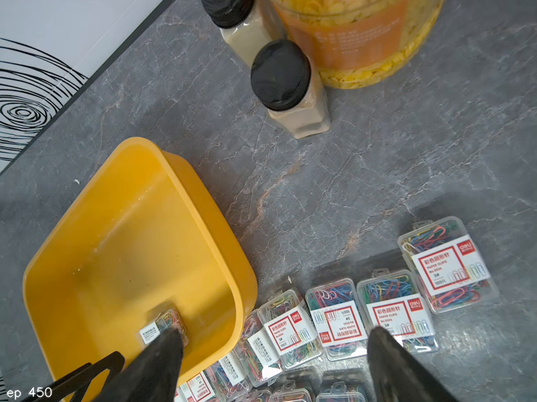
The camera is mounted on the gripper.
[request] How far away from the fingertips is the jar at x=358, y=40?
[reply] ~18.0 cm
